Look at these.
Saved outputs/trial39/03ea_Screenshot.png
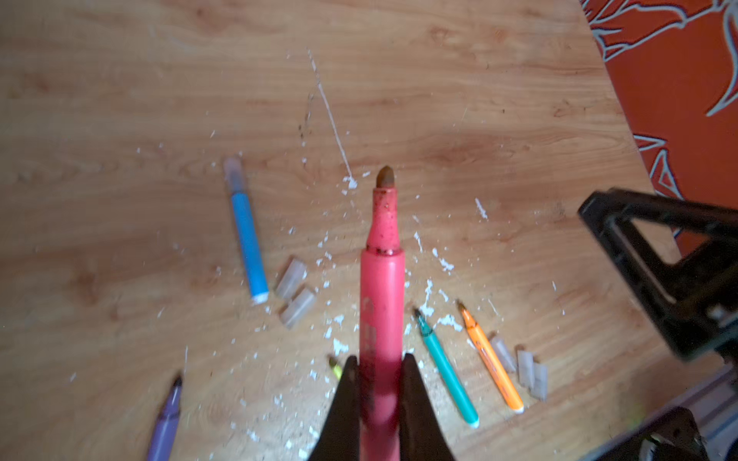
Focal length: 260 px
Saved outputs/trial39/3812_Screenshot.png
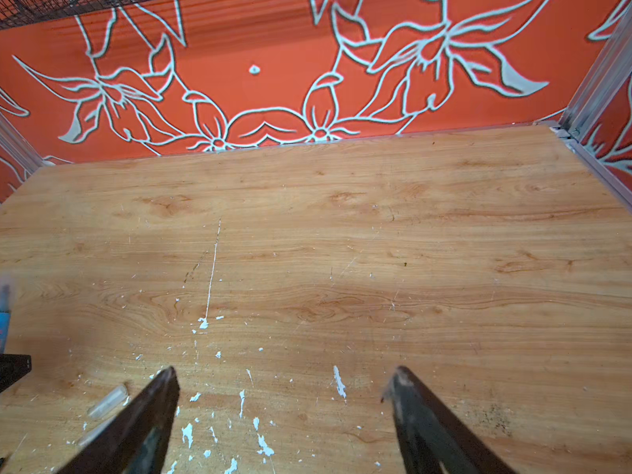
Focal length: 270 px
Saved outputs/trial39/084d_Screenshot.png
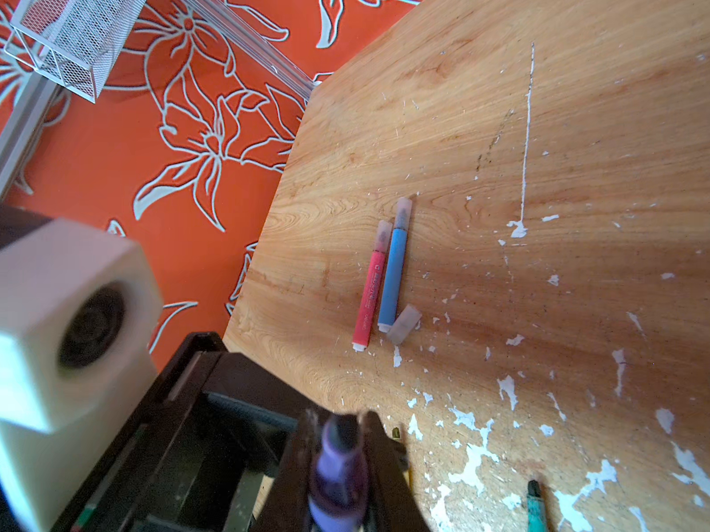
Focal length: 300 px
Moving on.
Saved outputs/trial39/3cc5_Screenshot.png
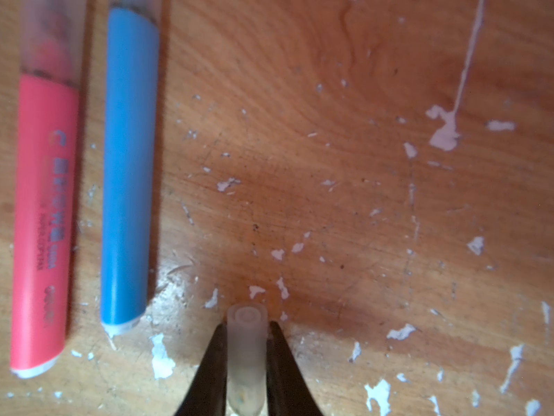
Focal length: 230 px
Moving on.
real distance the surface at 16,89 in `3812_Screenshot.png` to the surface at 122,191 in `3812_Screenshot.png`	31.6 centimetres
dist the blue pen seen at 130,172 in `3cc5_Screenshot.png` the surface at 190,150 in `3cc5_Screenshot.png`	2.2 centimetres
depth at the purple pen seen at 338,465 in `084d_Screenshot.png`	7.0 centimetres
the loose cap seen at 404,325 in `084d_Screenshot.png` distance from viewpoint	27.6 centimetres
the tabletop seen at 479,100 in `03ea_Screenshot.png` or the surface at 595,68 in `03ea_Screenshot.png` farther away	The surface at 595,68 in `03ea_Screenshot.png`
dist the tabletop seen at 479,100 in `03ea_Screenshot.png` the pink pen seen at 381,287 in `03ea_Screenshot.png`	39.0 centimetres
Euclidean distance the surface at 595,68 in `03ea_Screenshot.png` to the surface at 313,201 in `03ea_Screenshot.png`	58.6 centimetres
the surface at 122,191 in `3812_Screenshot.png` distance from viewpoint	50.3 centimetres
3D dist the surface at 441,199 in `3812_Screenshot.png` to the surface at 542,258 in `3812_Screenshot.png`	13.4 centimetres
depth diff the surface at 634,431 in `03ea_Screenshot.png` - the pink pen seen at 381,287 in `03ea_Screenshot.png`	25.4 centimetres
